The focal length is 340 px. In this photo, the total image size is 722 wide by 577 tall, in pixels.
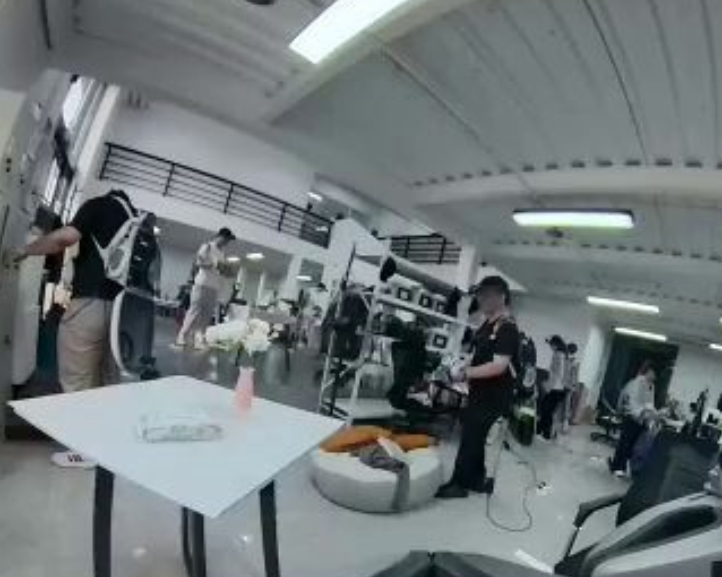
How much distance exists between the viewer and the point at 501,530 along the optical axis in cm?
169.5

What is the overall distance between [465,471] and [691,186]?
2.883m

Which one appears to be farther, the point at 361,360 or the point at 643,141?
the point at 361,360

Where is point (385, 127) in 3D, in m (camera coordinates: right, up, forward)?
(0.195, 1.511, 3.225)

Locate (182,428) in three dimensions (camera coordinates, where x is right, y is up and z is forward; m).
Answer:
(-0.433, -0.305, 0.734)

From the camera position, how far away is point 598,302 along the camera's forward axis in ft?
15.179

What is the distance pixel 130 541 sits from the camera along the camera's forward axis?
3.666 ft

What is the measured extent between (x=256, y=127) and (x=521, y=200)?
274.5 centimetres

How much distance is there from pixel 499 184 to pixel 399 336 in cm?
196.2

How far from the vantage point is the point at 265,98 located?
10.545 feet

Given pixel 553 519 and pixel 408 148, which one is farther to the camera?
pixel 408 148

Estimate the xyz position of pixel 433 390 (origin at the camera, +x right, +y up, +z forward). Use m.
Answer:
(0.791, -1.114, 3.603)

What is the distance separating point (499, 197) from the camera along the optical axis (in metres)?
3.566

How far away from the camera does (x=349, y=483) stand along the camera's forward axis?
1848mm

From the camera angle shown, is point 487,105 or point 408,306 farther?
point 408,306

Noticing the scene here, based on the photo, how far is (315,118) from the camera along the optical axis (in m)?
3.313

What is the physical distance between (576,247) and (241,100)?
430.5cm

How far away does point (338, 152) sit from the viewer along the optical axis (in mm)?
3786

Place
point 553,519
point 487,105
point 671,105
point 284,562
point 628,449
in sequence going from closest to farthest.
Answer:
point 284,562, point 671,105, point 553,519, point 487,105, point 628,449

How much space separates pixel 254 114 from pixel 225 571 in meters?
3.490

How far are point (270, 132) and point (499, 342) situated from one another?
288.6 centimetres

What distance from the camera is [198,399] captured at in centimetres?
108.8

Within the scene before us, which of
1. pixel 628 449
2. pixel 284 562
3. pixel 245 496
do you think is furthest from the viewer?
pixel 628 449
